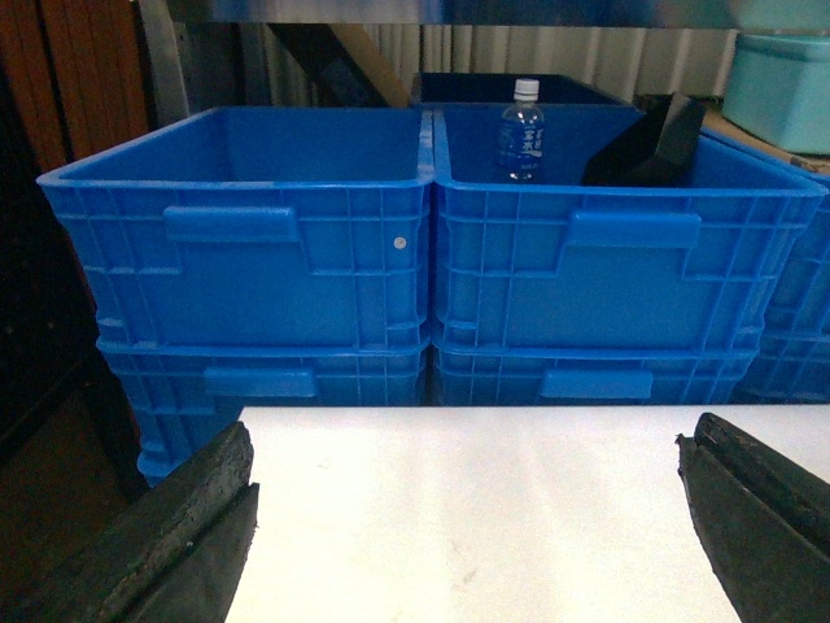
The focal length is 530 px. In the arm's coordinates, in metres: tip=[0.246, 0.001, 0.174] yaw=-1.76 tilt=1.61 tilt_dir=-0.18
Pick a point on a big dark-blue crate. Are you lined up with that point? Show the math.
Big dark-blue crate: at (471, 377)
Going straight down, the gripper lands: below the image
Error right in the image ≈ 0.032 m
Error up in the image ≈ 0.341 m
Image right, in the arm's axes = (cos(yaw), sin(yaw)) = (cos(-1.76), sin(-1.76)) = (-0.188, -0.982)
Image up, in the arm's axes = (-sin(yaw), cos(yaw)) = (0.982, -0.188)
Move = error right · image right + error up · image up = 0.032 · (-0.188, -0.982) + 0.341 · (0.982, -0.188) = (0.329, -0.096) m
Target = tip + move = (0.246, 0.001) + (0.329, -0.096) = (0.575, -0.095) m
Distance to move = √(0.329² + (-0.096)²) = 0.343 m
Lined up (within 0.02 m)? 0.343 ≥ 0.02, so no
